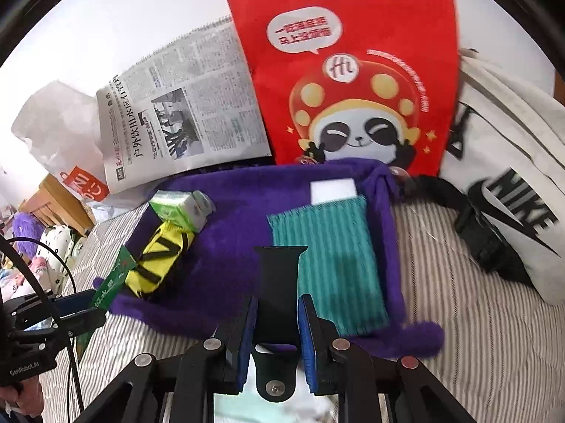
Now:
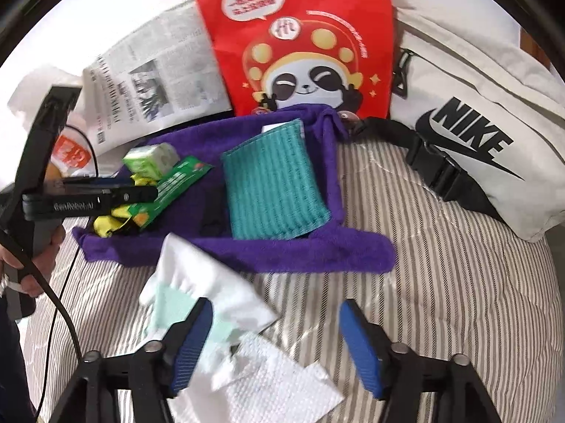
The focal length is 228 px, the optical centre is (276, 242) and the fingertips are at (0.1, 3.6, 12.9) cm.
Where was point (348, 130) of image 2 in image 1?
[398, 188]
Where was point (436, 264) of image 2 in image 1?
[475, 342]
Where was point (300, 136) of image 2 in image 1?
[364, 218]
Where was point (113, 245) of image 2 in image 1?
[143, 307]
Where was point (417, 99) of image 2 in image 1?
[472, 163]
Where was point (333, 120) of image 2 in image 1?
[387, 183]
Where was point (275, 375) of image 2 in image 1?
out of view
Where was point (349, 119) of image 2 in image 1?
[399, 176]
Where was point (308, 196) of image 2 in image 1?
[372, 292]
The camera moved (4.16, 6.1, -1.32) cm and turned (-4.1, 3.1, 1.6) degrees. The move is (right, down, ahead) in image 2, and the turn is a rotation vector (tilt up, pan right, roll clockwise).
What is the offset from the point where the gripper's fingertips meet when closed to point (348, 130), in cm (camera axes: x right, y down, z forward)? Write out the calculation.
In image 1: (398, 188)
Lens distortion: too large to triangulate
Depth ≈ 26.3 cm
Right of the camera ≈ 9.4 cm
Down from the camera ≈ -14.8 cm
From the fingertips = (right, down, depth) - fingertips = (9.4, -14.8, 26.3) - (0.1, 3.6, 12.9) = (9.3, -18.4, 13.4) cm
If I closed now, would that point be between the fingertips? no
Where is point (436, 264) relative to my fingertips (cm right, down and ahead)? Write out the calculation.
In image 1: (475, 342)
Lens distortion: too large to triangulate
Depth ≈ 17.0 cm
Right of the camera ≈ 14.6 cm
Down from the camera ≈ 2.1 cm
From the fingertips = (right, down, depth) - fingertips = (14.6, 2.1, 17.0) - (0.1, 3.6, 12.9) = (14.5, -1.5, 4.1) cm
If I closed now, would that point be between the fingertips? no
